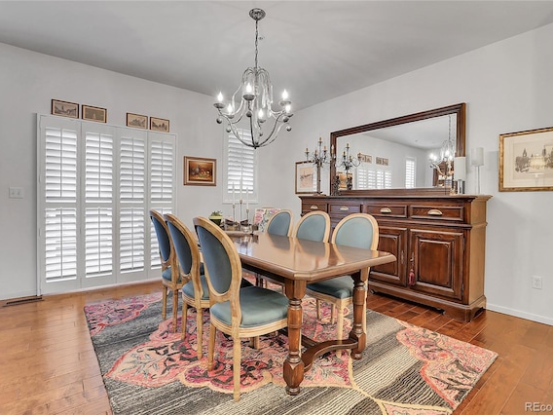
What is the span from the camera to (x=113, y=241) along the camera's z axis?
149 inches

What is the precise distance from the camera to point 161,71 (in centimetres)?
376

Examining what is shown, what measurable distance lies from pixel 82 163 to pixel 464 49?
4542 millimetres

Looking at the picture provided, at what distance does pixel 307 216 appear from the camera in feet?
9.72

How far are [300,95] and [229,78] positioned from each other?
1167 mm

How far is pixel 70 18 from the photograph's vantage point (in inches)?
104

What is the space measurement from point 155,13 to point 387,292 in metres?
3.68

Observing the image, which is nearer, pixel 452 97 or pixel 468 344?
pixel 468 344

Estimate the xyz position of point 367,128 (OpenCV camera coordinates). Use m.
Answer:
(1.27, -1.11, 4.11)

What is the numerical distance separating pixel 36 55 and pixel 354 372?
4518 millimetres

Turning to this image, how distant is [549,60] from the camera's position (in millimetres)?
2685

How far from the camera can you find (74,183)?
3539 mm

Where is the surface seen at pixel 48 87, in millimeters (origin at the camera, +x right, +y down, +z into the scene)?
(-2658, -1400, 3414)

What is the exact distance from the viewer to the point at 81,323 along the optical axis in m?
2.67

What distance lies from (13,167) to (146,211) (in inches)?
57.7

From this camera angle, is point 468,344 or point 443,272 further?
point 443,272

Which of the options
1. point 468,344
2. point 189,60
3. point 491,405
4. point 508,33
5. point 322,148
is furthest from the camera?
point 322,148

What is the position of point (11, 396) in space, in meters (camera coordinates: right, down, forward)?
(-1.51, 1.07, 1.67)

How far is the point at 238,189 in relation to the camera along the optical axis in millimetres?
4945

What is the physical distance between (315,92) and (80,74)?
10.1ft

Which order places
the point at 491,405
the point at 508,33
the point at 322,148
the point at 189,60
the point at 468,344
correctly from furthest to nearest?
the point at 322,148 > the point at 189,60 > the point at 508,33 > the point at 468,344 > the point at 491,405

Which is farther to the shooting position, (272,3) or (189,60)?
(189,60)

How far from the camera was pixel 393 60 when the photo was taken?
3383 mm
